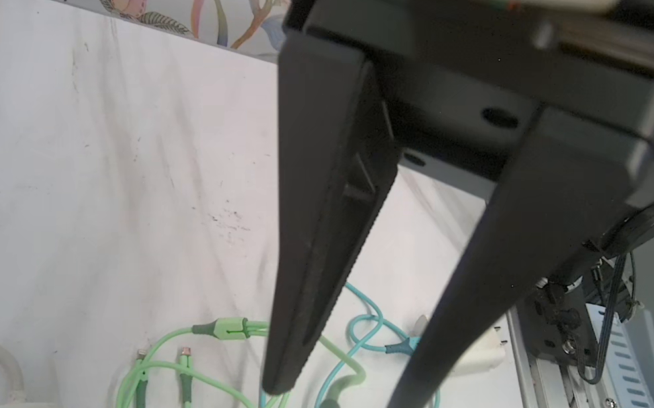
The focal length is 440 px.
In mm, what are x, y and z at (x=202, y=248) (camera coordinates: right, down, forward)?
(-106, 36, 378)

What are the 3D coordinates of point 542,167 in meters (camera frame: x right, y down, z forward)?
(0.037, -0.006, 0.079)

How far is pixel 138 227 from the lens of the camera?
0.38 meters

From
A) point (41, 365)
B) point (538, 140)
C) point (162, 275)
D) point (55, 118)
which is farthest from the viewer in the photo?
point (55, 118)

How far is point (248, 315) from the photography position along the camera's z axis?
34.4cm

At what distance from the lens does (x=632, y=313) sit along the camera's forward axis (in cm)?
44.6

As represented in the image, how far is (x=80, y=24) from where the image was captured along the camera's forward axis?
55.1 cm

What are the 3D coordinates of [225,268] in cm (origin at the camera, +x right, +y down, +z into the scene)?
(-8.5, 5.2, 36.9)

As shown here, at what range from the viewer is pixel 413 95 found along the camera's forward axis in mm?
98

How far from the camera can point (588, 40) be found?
82 millimetres

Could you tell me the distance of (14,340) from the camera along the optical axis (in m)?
0.29

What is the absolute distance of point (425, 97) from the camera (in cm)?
9.7

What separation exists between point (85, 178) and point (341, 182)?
0.37 meters

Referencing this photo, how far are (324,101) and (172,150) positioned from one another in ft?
1.27

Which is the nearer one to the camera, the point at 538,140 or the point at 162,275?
the point at 538,140

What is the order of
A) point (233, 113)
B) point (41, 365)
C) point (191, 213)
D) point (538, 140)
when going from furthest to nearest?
point (233, 113) → point (191, 213) → point (41, 365) → point (538, 140)

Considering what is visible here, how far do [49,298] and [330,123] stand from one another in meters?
0.31

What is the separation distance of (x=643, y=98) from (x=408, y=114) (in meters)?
0.04

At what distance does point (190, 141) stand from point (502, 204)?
419 mm

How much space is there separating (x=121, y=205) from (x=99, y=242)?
0.04 m

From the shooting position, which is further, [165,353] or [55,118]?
[55,118]

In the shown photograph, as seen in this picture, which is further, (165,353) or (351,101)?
(165,353)

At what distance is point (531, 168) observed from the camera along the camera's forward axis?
0.08 metres
